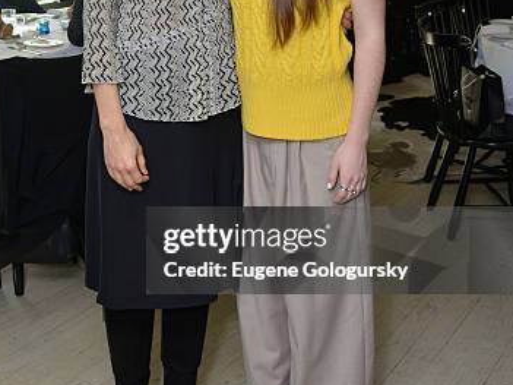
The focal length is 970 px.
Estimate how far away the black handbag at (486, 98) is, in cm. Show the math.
Edges: (482, 67), (482, 130)
Physical size ≈ 25.8 cm
Size in the image = 130 - 67 = 63 px
Distance = focal length · physical size / size in the image = 970 · 25.8 / 63 = 397.2 cm
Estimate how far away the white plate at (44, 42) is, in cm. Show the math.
Edges: (24, 41), (65, 44)
Physical size ≈ 19.4 cm
Size in the image = √((65 - 24)² + (44 - 41)²) = 41 px
Distance = focal length · physical size / size in the image = 970 · 19.4 / 41 = 459.0 cm
